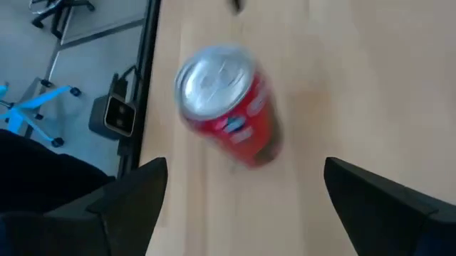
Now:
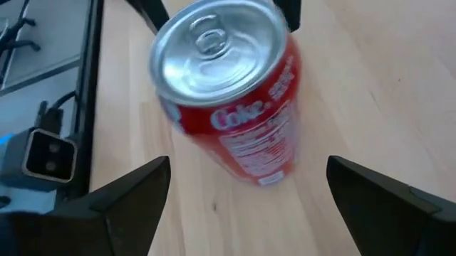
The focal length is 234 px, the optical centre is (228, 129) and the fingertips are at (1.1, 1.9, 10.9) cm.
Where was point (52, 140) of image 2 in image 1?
[121, 104]
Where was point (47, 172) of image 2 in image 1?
[117, 126]
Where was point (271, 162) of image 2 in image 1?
[259, 150]
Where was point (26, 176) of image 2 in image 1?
[104, 126]
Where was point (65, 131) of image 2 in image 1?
[128, 97]
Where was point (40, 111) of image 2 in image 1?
[113, 80]
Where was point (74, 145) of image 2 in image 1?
[134, 109]
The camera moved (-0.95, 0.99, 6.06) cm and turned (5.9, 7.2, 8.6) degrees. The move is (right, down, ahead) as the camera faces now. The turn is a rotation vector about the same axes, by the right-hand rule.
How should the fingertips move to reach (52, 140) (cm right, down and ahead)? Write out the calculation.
Same point in image 1: (121, 104)
Lens distortion: small
Corrected for the turn = (121, 104) rotated by (-5.9, -7.2, -8.6) degrees = (83, 147)
Disparity in x = 83 - 52 = 31 px
Pixels from centre = 83 - 228 = -145 px
Depth = (focal length × move right - pixels from centre × move ahead) / disparity = (234 × (-0.95) - (-145) × 6.06) / 31 = (-222.3 - (-878.7)) / 31 = 656.4 / 31 = 21.2 cm
Right of the camera ≈ -16.2 cm
Down from the camera ≈ 1.0 cm
From the fingertips = (right, down, depth) - fingertips = (-16.2, 1.0, 21.2) - (1.1, 1.9, 10.9) = (-17.3, -0.9, 10.3) cm
Would the fingertips close on that exact spot? no
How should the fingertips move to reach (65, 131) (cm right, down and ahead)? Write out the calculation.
Same point in image 1: (128, 97)
Lens distortion: small
Corrected for the turn = (128, 97) rotated by (-5.9, -7.2, -8.6) degrees = (90, 138)
Disparity in x = 90 - 65 = 25 px
Pixels from centre = 90 - 228 = -138 px
Depth = (focal length × move right - pixels from centre × move ahead) / disparity = (234 × (-0.95) - (-138) × 6.06) / 25 = (-222.3 - (-836.28)) / 25 = 613.98 / 25 = 24.6 cm
Right of the camera ≈ -17.3 cm
Down from the camera ≈ 0.3 cm
From the fingertips = (right, down, depth) - fingertips = (-17.3, 0.3, 24.6) - (1.1, 1.9, 10.9) = (-18.4, -1.6, 13.7) cm
Would the fingertips close on that exact spot? no
